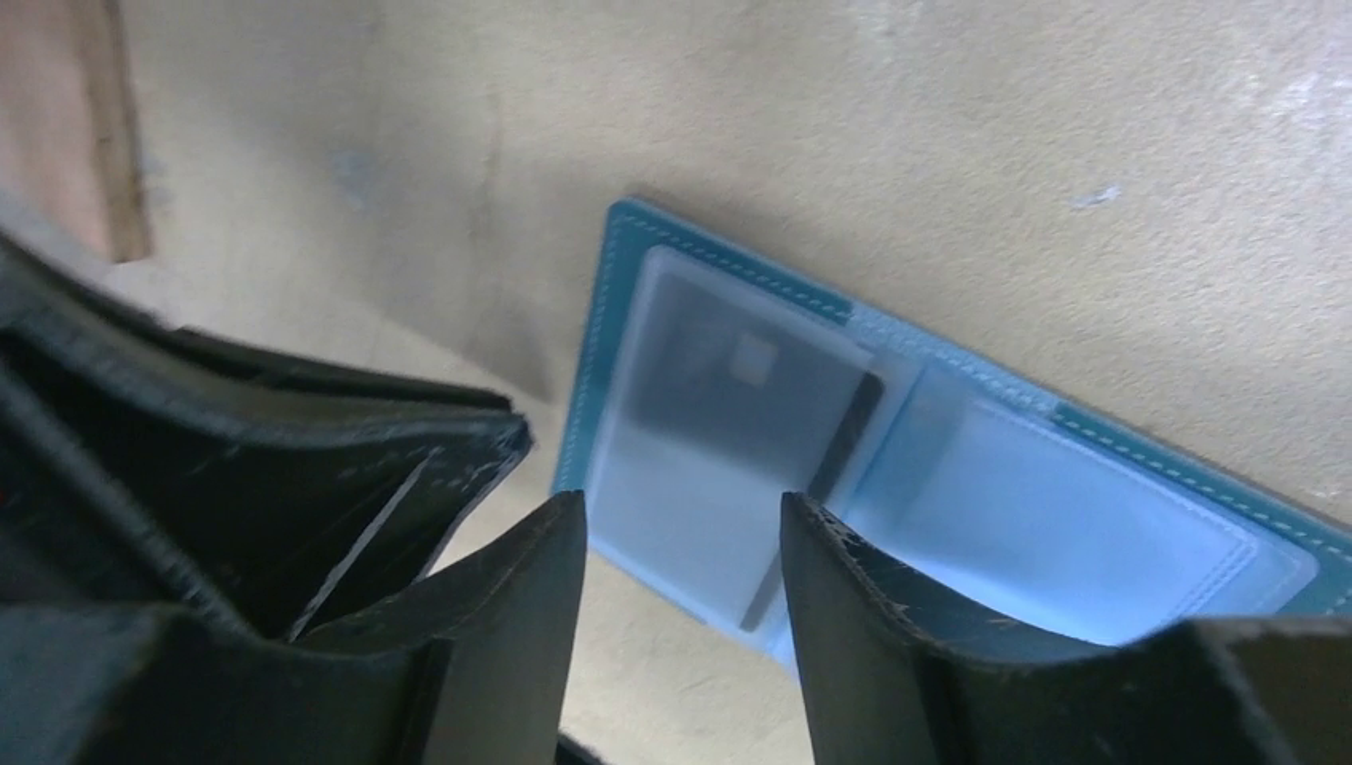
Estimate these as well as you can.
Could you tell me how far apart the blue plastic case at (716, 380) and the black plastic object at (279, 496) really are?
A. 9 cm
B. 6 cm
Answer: A
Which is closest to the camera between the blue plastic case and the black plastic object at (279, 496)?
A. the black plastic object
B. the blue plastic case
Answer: A
